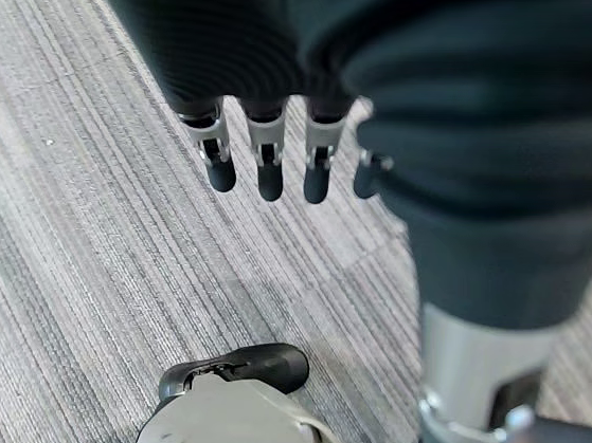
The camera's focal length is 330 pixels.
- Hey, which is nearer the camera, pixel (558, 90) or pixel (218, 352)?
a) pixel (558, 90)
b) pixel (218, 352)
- a)
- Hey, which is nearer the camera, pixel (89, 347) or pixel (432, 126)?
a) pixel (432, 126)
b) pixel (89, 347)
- a)
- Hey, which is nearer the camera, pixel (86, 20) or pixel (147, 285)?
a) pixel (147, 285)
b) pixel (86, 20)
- a)
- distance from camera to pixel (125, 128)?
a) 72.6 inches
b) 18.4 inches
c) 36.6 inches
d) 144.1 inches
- b)
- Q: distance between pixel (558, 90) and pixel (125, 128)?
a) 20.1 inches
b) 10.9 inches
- a)
